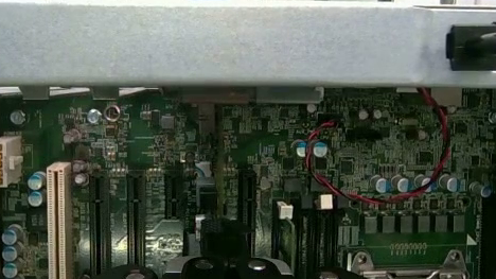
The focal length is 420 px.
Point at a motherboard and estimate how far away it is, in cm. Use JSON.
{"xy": [160, 164], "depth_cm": 23.2}
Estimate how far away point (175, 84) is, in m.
0.082
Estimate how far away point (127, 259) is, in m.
0.233
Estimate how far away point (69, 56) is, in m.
0.079
